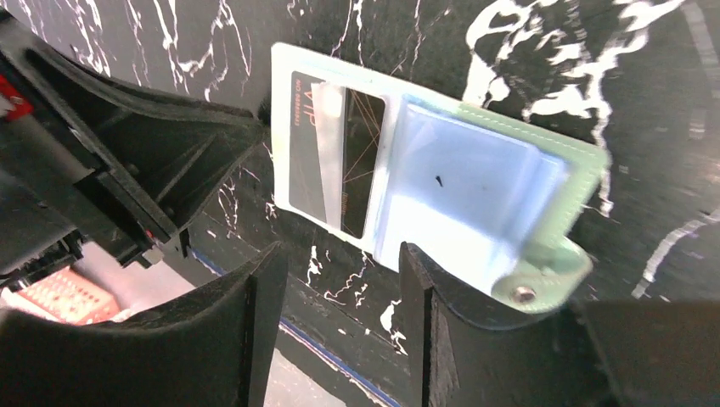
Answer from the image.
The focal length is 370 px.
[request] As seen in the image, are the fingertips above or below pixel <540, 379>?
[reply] The fingertips appear above pixel <540, 379> in the image.
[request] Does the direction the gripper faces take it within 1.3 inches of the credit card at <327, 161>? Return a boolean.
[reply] True
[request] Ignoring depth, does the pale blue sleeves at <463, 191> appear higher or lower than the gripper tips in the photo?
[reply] In the photo, the pale blue sleeves at <463, 191> appears higher than the gripper tips.
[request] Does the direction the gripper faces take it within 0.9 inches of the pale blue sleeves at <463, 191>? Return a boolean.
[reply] False
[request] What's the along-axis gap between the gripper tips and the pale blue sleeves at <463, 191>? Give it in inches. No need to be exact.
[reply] Approximately 1 inch.
